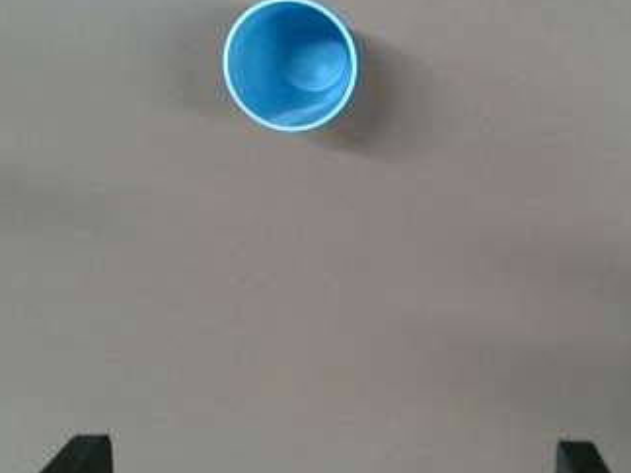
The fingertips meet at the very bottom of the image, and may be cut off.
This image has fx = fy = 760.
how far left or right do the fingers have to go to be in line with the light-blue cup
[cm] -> 5.5cm left
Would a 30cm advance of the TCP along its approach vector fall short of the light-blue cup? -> yes
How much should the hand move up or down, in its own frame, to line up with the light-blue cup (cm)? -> 10.0cm up
